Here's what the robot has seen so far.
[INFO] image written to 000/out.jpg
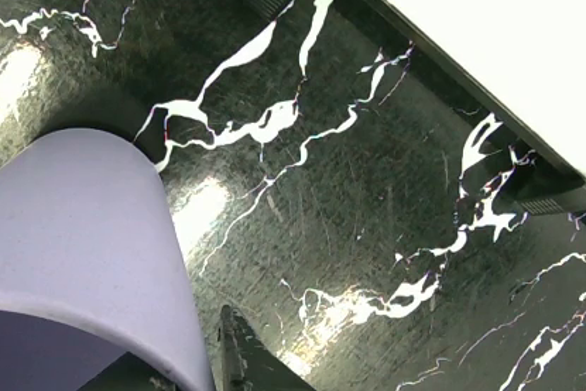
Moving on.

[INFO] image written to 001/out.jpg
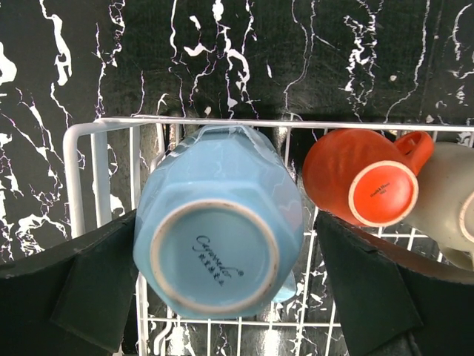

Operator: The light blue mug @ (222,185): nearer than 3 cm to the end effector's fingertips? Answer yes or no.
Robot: no
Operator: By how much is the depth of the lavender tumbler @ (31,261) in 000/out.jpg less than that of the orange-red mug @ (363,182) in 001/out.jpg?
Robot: 6.3 cm
